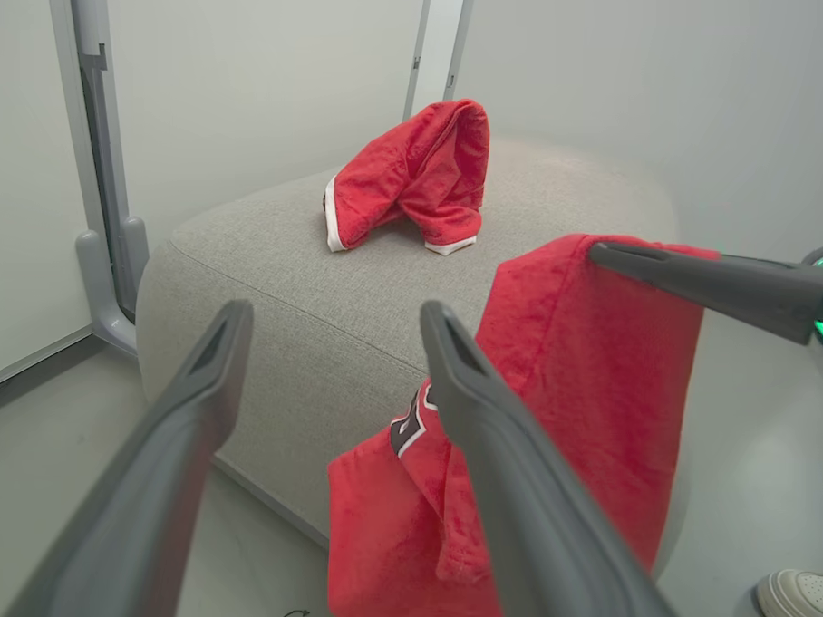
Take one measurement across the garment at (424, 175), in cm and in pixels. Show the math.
Real size ≈ 15.1 cm
Edge pixels: (338, 173), (484, 178)
Size in pixels = √((484 - 338)² + (178 - 173)²) = 146 px
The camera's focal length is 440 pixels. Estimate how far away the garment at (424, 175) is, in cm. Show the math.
Distance from the camera = focal length × real size / size in pixels = 440 × 15.1 / 146 = 45.5 cm
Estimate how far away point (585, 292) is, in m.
0.202
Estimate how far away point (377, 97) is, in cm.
128.4
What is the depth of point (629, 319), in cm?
19.6
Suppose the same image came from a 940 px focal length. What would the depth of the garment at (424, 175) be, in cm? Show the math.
Distance from the camera = focal length × real size / size in pixels = 940 × 15.1 / 146 = 97.2 cm
